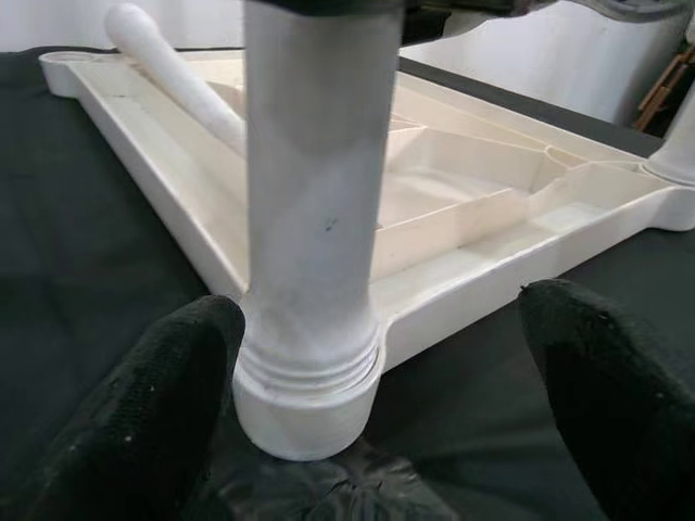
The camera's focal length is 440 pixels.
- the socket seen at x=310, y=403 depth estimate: 13 cm
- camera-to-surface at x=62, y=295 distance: 20 cm
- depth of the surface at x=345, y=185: 10 cm
